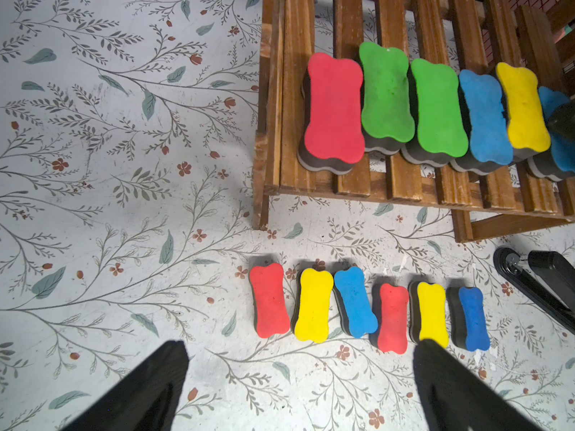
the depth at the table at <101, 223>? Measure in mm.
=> Around 268 mm.
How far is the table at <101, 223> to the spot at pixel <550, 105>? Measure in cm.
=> Approximately 42.9 cm.
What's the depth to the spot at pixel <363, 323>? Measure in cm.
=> It's about 26.9 cm away.
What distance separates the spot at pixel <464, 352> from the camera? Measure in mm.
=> 301 mm from the camera.
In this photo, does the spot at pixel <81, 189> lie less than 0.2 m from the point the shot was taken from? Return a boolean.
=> False
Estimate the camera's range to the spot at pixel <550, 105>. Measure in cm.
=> That's 18.6 cm.
